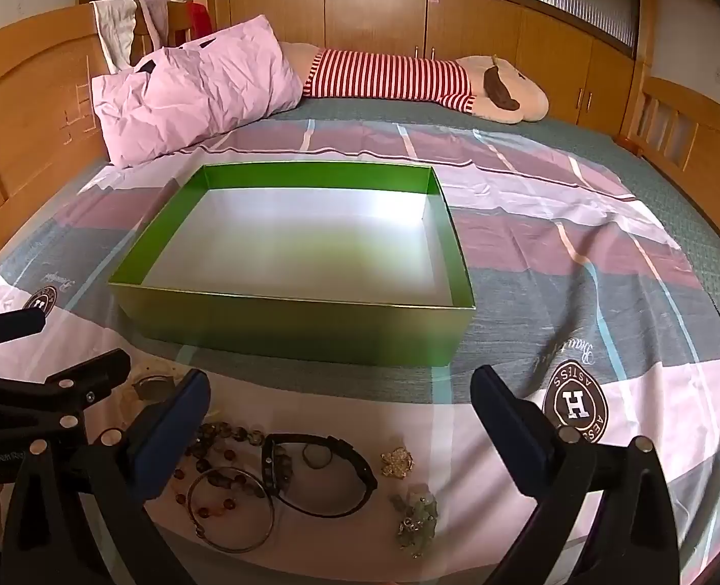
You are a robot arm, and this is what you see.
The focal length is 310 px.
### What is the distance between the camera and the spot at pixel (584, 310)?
257 mm

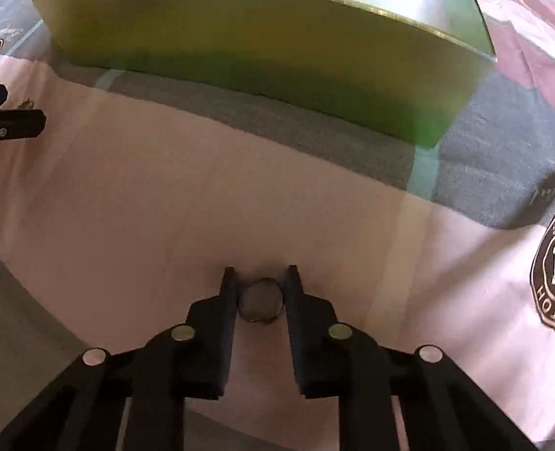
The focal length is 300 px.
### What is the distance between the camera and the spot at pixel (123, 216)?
136 mm

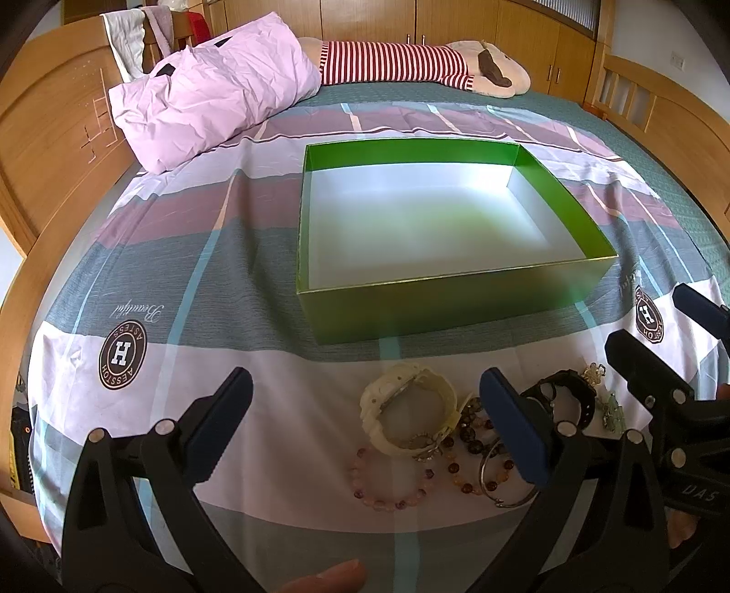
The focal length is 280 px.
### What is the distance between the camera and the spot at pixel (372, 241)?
284 mm

